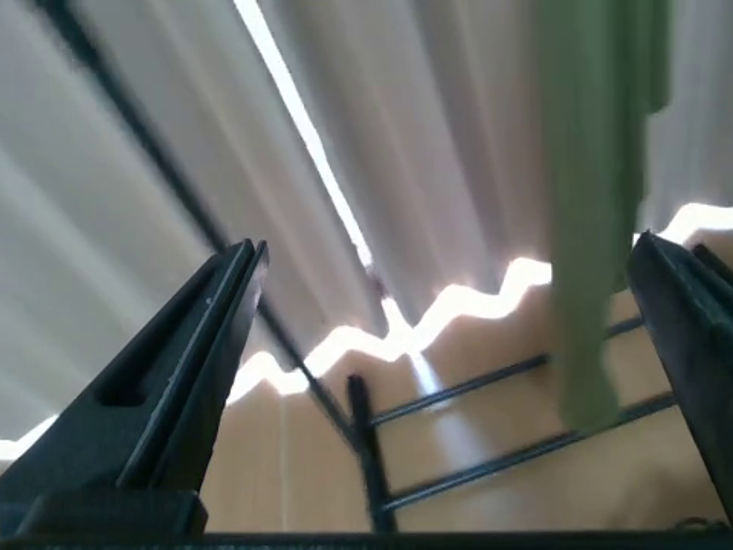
Which of the spot at x=0, y=405 or the spot at x=474, y=188 is the shorter distance from the camera?
the spot at x=474, y=188
what depth is the spot at x=448, y=60 at
26.2 in
Judging from the image, how far is the spot at x=474, y=188 from the spot at x=448, y=60?
8.4 in
